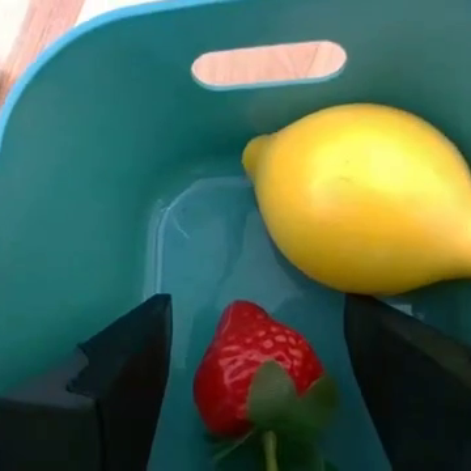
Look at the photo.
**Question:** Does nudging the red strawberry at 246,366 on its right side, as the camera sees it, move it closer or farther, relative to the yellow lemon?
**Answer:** farther

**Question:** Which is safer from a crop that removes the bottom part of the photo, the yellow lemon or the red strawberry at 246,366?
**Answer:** the yellow lemon

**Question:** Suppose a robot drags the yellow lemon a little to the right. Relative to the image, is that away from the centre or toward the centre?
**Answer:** away from the centre

